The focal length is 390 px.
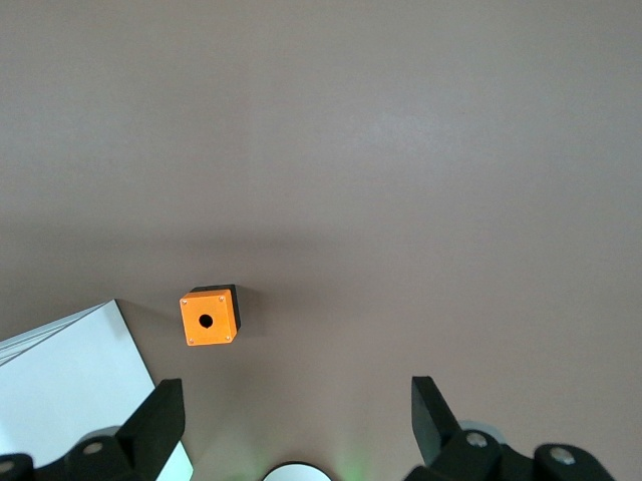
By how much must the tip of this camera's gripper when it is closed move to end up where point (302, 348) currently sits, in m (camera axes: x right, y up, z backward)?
(-0.025, -0.122, -0.499)

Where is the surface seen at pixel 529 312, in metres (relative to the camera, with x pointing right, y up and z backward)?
(0.341, -0.116, -0.638)

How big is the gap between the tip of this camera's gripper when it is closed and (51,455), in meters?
0.440

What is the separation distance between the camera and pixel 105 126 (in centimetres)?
60.6

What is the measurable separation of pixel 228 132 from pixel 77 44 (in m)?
0.262

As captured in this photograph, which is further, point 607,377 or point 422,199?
point 607,377

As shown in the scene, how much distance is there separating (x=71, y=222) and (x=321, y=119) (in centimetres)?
44.3

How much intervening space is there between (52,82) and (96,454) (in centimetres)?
68.4

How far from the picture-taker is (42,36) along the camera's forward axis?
584 mm

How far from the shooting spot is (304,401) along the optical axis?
682mm

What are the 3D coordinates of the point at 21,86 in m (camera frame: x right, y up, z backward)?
(-0.469, 0.242, -0.598)

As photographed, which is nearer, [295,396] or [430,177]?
[430,177]

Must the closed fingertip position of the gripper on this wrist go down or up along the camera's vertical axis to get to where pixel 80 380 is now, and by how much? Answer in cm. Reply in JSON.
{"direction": "down", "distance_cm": 12.5}

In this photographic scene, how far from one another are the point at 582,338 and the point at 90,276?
83.3 cm

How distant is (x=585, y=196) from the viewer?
602 millimetres

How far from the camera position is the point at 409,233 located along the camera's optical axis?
2.039 feet

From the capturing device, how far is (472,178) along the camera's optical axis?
0.603 metres

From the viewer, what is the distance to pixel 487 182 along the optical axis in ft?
1.978

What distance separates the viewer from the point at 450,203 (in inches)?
24.05

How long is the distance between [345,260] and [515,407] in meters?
0.397

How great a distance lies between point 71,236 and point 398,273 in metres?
0.544

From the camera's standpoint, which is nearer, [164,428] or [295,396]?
[164,428]

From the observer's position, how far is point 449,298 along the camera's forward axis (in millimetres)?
638

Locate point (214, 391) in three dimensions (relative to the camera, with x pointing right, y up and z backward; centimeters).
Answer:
(-19.3, -26.4, -68.3)

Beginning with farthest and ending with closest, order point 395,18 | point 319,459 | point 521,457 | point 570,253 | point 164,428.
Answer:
point 319,459 > point 570,253 > point 395,18 > point 164,428 > point 521,457

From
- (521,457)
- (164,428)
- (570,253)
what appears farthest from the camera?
(570,253)

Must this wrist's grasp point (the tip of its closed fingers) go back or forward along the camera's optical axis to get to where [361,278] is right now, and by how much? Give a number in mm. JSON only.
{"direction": "forward", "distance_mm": 473}
